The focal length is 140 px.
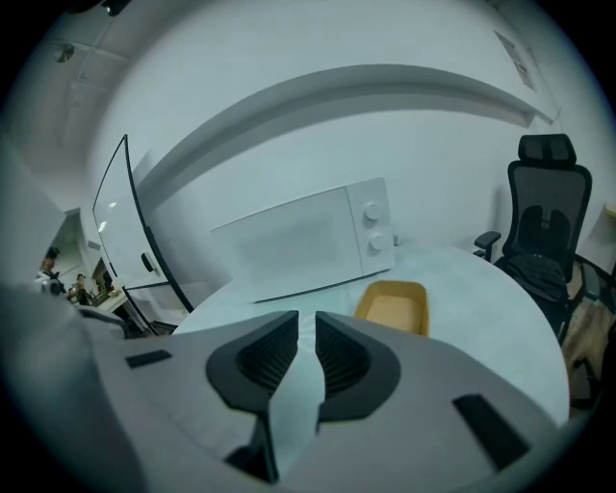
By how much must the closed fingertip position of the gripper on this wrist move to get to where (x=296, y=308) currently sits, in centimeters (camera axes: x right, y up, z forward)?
(-2.0, -11.8, 25.5)

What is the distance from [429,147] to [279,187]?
2.600 feet

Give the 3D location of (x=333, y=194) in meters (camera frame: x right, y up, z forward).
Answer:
(0.058, 0.106, 0.308)

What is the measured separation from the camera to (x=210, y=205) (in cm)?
75.5

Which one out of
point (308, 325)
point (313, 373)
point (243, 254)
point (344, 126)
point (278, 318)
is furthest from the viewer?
point (344, 126)

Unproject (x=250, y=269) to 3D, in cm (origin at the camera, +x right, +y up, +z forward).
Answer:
(-15.1, -6.9, 37.2)

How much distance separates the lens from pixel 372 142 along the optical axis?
56.0 centimetres

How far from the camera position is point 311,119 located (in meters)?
0.555

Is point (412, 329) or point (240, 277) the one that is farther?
point (240, 277)

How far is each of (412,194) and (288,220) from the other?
0.663 meters

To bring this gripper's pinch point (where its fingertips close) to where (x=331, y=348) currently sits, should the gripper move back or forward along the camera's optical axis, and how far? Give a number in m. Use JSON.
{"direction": "back", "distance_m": 0.024}

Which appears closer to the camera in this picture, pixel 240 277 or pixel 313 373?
pixel 313 373

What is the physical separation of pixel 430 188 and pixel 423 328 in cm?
74.0

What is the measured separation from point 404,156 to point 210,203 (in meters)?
1.071

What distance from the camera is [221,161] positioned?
660mm

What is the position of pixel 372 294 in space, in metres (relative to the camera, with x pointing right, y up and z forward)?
(0.137, -0.106, 0.278)

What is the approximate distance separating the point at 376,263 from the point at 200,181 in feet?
3.212

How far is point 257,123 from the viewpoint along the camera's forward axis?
1.902 ft

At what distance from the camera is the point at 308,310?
34.4cm

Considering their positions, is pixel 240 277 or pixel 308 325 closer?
pixel 308 325

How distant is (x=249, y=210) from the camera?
0.738 meters

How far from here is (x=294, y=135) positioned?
1.932 ft

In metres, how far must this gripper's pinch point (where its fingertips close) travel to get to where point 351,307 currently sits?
0.249

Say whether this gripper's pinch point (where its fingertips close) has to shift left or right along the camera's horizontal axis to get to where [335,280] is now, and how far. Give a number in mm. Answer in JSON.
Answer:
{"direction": "right", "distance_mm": 83}

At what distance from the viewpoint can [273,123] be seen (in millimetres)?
576

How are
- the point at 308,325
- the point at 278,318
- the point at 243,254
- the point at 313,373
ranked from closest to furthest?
the point at 278,318, the point at 313,373, the point at 308,325, the point at 243,254

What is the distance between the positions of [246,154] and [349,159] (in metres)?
0.507
